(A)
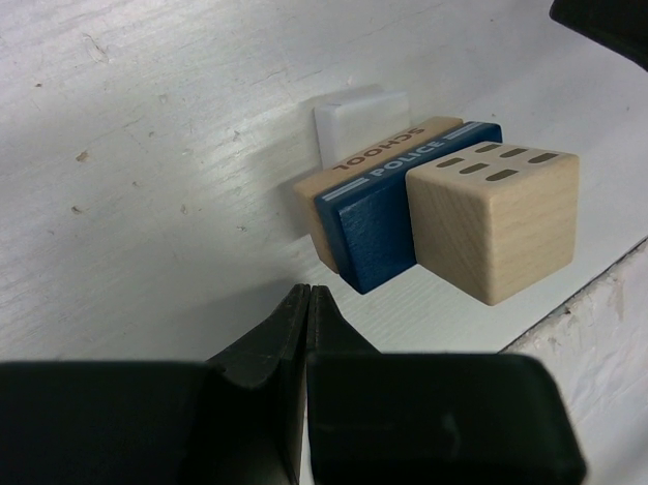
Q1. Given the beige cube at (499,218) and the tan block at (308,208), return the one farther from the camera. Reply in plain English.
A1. That would be the tan block.

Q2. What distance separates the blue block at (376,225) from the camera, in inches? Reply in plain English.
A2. About 4.3 inches.

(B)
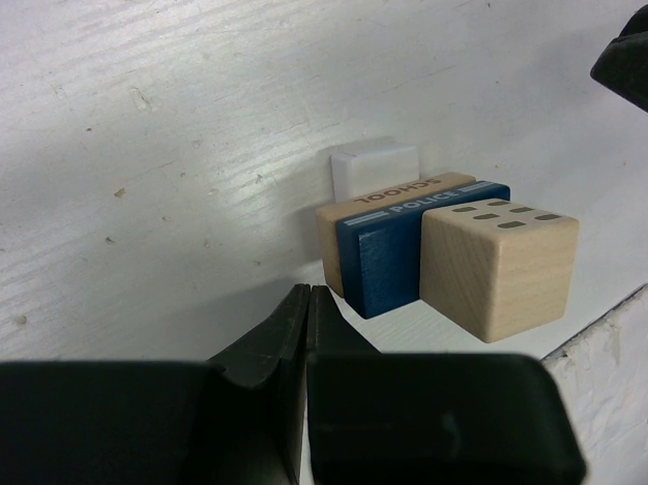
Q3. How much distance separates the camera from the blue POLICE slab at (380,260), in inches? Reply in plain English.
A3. Estimated at 4.6 inches.

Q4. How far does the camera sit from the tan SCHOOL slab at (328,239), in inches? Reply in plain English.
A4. Approximately 5.1 inches.

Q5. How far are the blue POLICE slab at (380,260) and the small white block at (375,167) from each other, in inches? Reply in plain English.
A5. 1.5 inches or so.

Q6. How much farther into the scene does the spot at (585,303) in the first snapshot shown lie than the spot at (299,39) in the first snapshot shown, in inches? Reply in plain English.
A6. The spot at (585,303) in the first snapshot shown sits 4.3 inches further back.

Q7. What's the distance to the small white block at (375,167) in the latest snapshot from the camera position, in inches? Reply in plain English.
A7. About 5.4 inches from the camera.

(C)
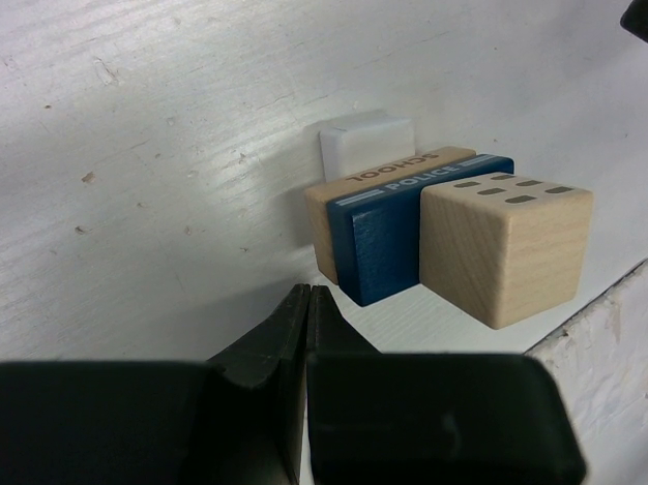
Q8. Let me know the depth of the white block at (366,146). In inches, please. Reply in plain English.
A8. Maybe 5.0 inches.

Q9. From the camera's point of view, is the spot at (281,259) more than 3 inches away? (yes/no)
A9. yes

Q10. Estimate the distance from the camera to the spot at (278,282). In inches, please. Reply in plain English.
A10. Approximately 5.7 inches.

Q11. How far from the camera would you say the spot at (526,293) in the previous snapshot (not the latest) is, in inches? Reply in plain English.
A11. It's 4.0 inches away.

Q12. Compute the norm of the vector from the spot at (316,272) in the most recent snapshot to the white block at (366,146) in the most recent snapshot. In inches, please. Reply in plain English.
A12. ~2.0 inches

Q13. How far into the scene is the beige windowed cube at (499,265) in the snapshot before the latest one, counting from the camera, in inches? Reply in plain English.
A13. Close to 3.8 inches.

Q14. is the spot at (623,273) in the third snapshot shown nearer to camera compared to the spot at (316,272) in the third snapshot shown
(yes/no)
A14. no

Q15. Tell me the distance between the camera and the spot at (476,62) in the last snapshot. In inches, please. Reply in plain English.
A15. It's roughly 6.0 inches from the lens.

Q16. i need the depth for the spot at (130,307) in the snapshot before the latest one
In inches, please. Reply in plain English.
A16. Looks like 5.2 inches.

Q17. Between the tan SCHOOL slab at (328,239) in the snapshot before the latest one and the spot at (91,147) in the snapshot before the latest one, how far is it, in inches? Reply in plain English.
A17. About 2.9 inches, straight-line.

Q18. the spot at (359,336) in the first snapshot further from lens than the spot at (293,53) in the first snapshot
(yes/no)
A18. no

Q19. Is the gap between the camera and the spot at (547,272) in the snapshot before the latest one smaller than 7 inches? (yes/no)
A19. yes

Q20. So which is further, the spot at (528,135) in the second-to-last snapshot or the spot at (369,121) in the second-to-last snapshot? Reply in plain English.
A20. Probably the spot at (528,135) in the second-to-last snapshot.

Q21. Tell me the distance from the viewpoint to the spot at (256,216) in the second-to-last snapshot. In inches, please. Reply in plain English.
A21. Its depth is about 5.5 inches.

